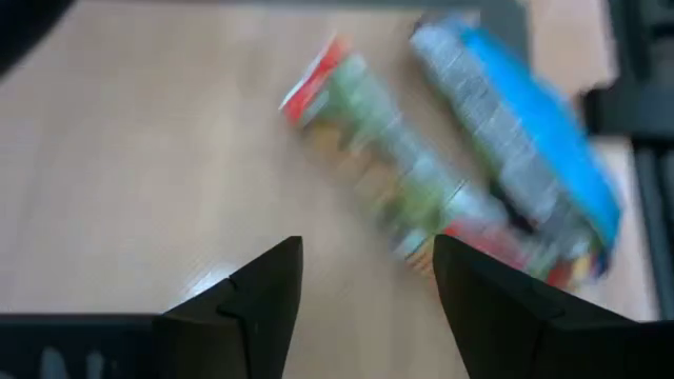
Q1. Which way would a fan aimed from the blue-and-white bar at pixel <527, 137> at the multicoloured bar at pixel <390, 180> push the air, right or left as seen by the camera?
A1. left

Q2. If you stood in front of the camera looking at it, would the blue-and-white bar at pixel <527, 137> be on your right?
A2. no

